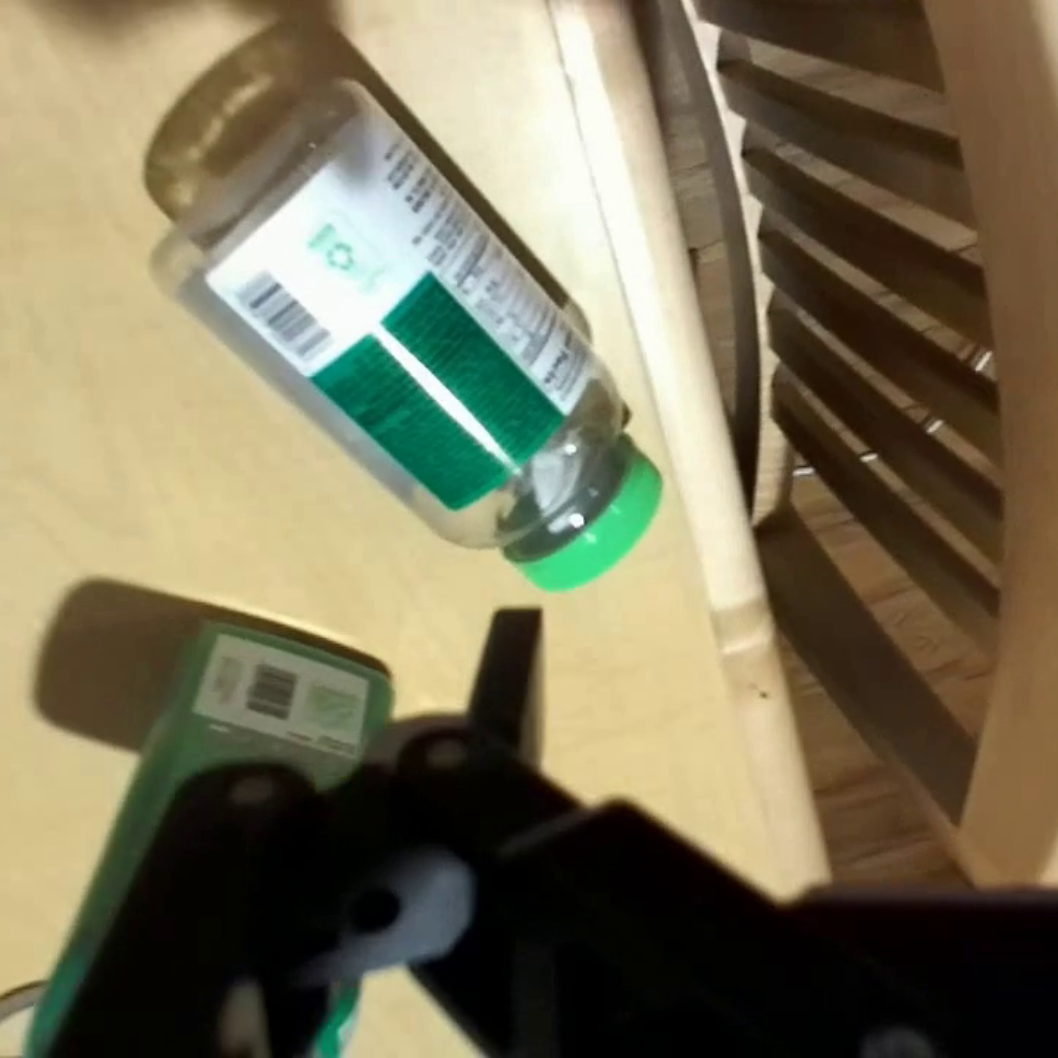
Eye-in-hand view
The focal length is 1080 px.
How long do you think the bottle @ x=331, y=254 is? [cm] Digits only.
18.4
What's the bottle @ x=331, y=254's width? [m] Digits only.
0.075
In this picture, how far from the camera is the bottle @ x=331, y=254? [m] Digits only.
0.278
